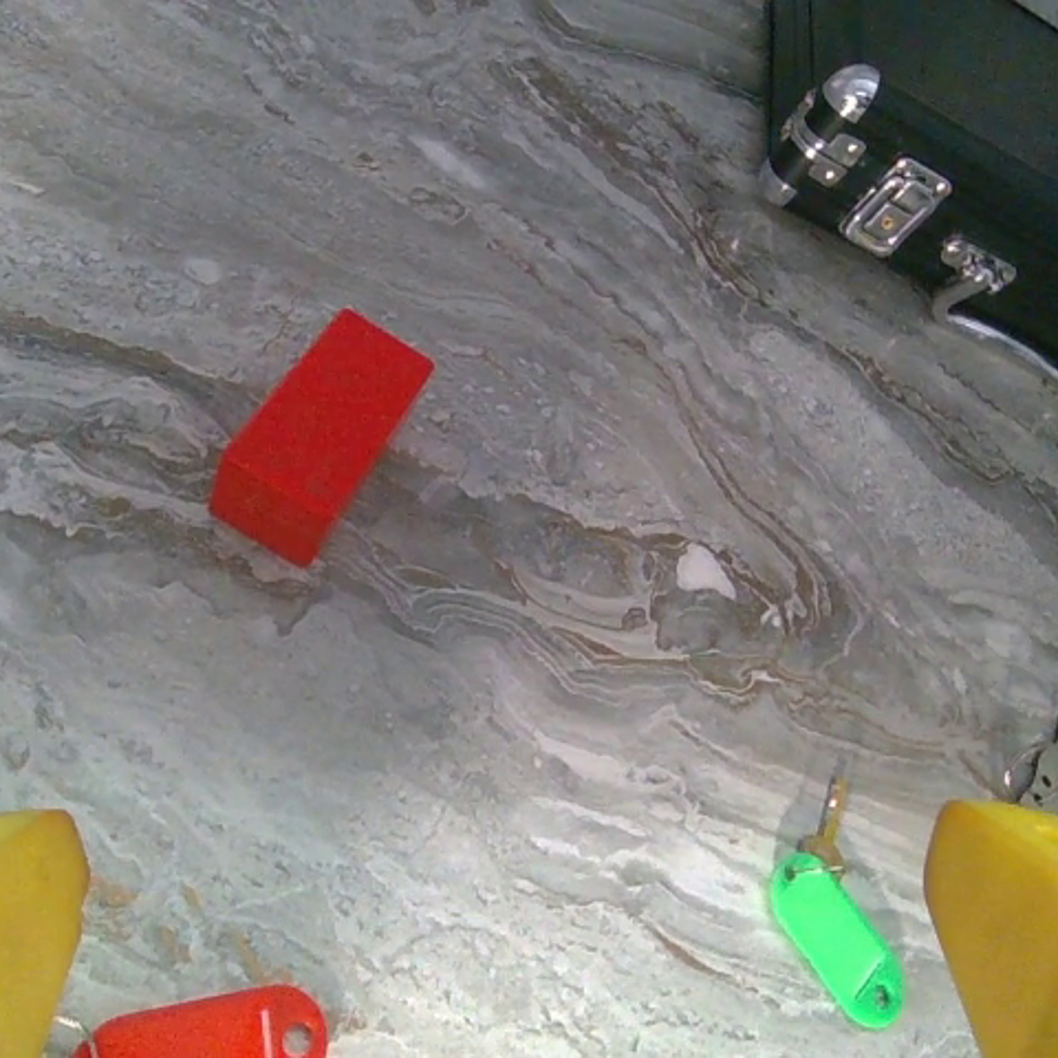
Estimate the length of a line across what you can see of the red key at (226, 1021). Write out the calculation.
Actual span ≈ 4.1 cm
Edge pixels: (109, 1021), (322, 1021)
Span in pixels = 322 - 109 = 213 px
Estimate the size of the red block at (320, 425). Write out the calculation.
Actual span ≈ 6.4 cm
Edge pixels: (249, 535), (381, 332)
Span in pixels = √((381 - 249)² + (535 - 332)²) = 242 px
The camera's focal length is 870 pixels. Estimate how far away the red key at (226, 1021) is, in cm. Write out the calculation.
Distance = focal length × actual span / span in pixels = 870 × 4.1 / 213 = 16.7 cm
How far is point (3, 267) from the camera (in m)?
0.233
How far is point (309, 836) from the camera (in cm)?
19.5
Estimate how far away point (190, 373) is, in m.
0.239
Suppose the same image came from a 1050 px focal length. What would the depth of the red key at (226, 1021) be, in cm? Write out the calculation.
Distance = focal length × actual span / span in pixels = 1050 × 4.1 / 213 = 20.2 cm
